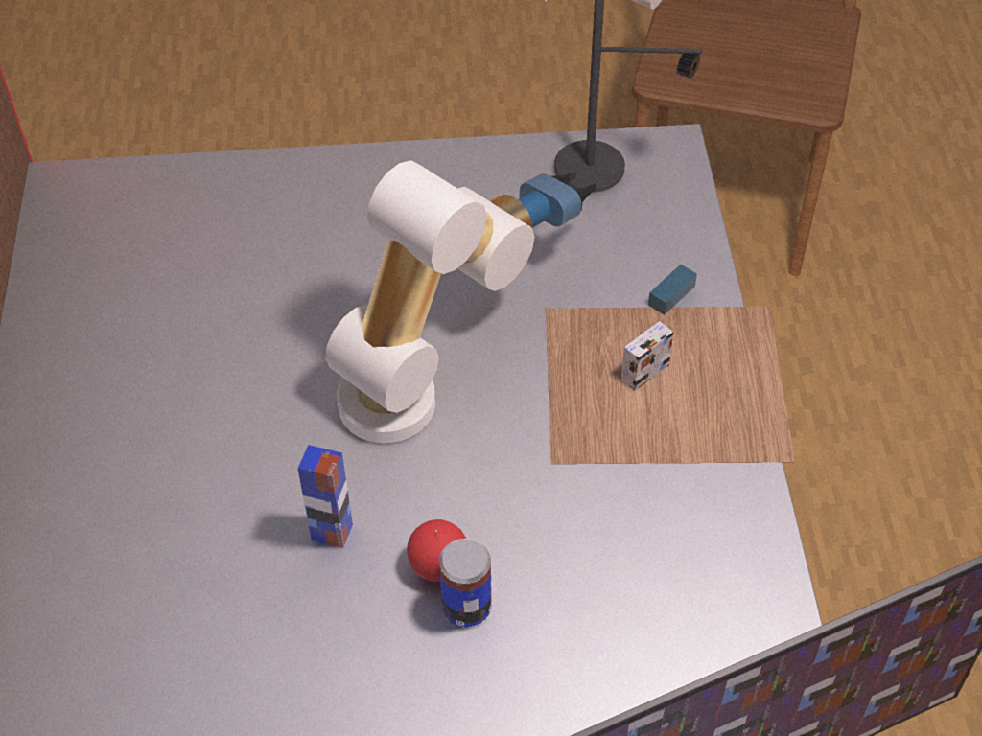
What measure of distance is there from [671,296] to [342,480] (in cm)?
63.2

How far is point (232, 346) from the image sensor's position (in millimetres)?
2269

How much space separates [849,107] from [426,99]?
1063mm

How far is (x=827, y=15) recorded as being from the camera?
3.21 meters

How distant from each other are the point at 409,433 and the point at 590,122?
2.080 feet

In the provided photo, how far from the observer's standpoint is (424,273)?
1997 mm

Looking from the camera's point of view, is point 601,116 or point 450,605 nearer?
point 450,605

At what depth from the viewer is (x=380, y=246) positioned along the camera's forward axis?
2.40 metres

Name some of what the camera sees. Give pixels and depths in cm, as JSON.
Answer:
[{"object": "box", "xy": [325, 495], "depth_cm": 194.5}, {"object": "gear", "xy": [688, 65], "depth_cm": 221.7}]

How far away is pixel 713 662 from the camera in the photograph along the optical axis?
1926 millimetres

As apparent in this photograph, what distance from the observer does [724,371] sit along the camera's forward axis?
7.314 ft

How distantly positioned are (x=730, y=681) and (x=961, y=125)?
259.6 centimetres

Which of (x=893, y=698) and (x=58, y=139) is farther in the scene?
(x=58, y=139)

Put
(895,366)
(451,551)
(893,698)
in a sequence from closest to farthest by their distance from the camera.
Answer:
(893,698) → (451,551) → (895,366)

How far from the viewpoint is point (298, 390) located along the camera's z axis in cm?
221.4

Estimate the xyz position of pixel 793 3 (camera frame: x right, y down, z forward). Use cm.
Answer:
(66.3, -79.9, 324.0)

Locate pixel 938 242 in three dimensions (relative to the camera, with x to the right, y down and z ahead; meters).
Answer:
(1.033, -0.289, 3.416)

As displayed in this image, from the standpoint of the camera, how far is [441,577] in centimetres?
189.6
